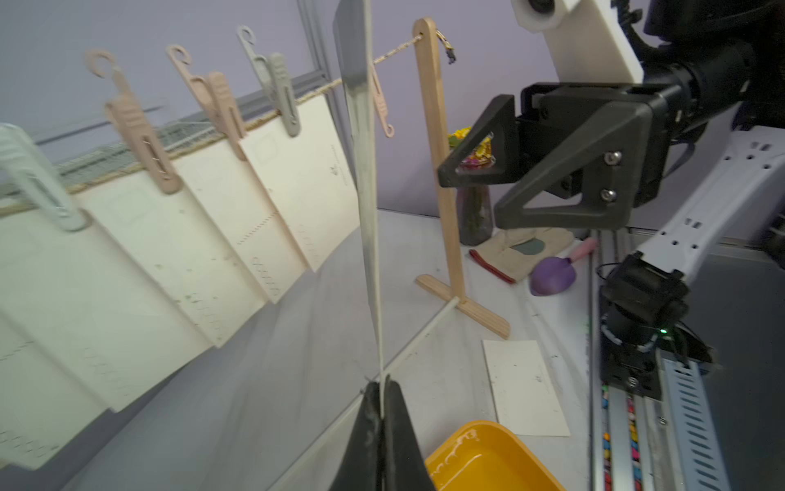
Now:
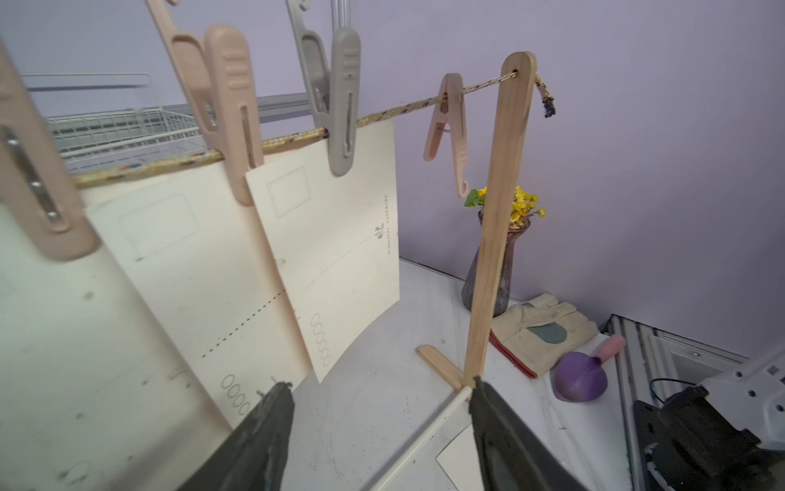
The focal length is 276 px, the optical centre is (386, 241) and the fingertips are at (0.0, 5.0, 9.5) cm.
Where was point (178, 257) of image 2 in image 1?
[219, 190]
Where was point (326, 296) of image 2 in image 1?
[308, 213]
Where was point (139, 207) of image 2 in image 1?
[194, 166]
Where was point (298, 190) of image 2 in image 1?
[270, 147]
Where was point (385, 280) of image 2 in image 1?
[347, 203]
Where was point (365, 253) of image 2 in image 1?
[327, 185]
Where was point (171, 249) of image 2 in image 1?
[215, 185]
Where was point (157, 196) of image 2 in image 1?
[201, 160]
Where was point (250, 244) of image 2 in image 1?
[250, 181]
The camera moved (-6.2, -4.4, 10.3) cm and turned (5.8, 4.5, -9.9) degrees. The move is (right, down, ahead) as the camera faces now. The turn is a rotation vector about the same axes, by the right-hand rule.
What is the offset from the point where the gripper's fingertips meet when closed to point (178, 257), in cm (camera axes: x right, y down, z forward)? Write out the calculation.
Same point in image 1: (219, 190)
Lens distortion: small, but non-square pixels can throw off triangulation
Depth: about 10.3 cm
Right of the camera = (x - centre x) * depth / focal length = (178 - 386) * 10.3 / 276 = -7.8 cm
Down from the camera = (y - centre y) * depth / focal length = (257 - 241) * 10.3 / 276 = 0.6 cm
From the fingertips = (right, down, depth) - fingertips = (-7.8, 0.6, 10.3) - (0.0, 5.0, 9.5) = (-7.8, -4.4, 0.8) cm
Between the fingers? no
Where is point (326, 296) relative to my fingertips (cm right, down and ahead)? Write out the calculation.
Same point in image 1: (308, 213)
Lens distortion: small, but non-square pixels can throw off triangulation
Depth: about 17.0 cm
Right of the camera: about -3.7 cm
Down from the camera: about 3.2 cm
From the fingertips = (right, down, depth) - fingertips = (-3.7, 3.2, 17.0) - (0.0, 5.0, 9.5) = (-3.7, -1.8, 7.5) cm
Between the fingers? no
